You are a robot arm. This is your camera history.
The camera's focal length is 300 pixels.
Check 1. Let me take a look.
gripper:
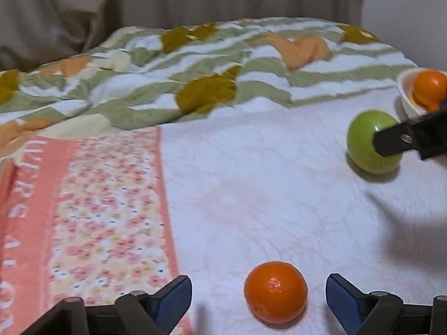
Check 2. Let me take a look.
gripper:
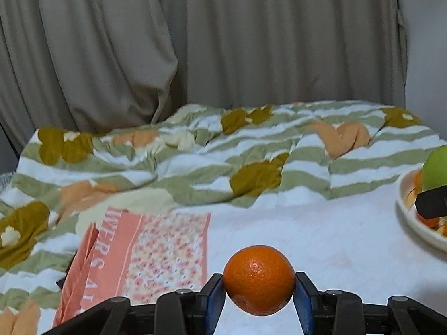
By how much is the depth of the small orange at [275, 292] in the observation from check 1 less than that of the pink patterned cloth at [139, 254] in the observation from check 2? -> 8.9 inches
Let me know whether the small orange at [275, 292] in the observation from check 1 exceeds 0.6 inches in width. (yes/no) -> yes
